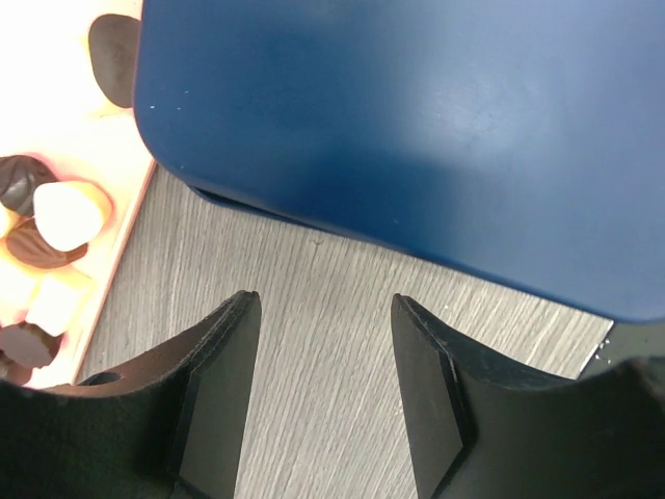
> Say how far the tool tip is from the chocolate at (26,244). No need to be exact.
roughly 6 in
> Estimate how far from the lens the blue lid at (481,137) is. No need to be exact.
roughly 4 in
> In this wrist-cam shot, is the blue lid at (481,137) on the left or the right side of the fingers?
right
